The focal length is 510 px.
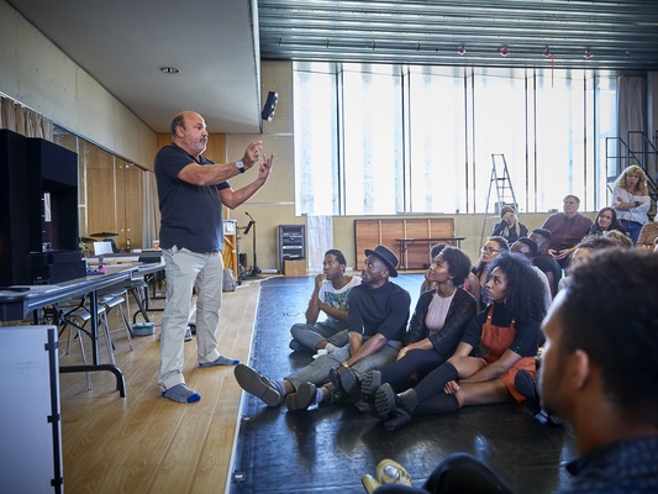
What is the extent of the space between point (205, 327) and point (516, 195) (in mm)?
9901

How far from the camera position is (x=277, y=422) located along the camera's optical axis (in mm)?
2423

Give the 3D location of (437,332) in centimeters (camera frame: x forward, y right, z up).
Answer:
(286, 61, -48)

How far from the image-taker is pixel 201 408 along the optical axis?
262 cm

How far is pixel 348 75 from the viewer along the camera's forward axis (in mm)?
11103

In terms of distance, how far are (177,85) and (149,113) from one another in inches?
68.3

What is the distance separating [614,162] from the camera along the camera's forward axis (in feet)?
38.5

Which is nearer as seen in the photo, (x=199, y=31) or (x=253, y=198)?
(x=199, y=31)

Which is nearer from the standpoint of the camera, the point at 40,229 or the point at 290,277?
the point at 40,229

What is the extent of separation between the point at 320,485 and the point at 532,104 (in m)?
11.6

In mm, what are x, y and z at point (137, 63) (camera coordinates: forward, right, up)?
(6149, -2291, 2196)

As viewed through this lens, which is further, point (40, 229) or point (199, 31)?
point (199, 31)

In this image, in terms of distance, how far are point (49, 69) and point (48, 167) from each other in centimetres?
405

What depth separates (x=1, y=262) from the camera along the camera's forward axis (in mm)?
1855

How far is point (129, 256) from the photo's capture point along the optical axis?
14.7 ft

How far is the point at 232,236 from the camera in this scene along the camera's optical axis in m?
8.82

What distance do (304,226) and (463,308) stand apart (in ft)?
25.0

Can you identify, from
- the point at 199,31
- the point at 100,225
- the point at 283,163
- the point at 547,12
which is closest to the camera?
the point at 199,31

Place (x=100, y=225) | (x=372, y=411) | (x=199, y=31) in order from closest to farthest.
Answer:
(x=372, y=411), (x=199, y=31), (x=100, y=225)

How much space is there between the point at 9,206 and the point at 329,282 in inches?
95.9

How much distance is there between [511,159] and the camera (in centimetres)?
1157

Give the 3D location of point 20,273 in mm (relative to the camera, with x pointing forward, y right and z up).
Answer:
(1883, -1127, -97)

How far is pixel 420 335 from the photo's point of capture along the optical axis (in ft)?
9.88
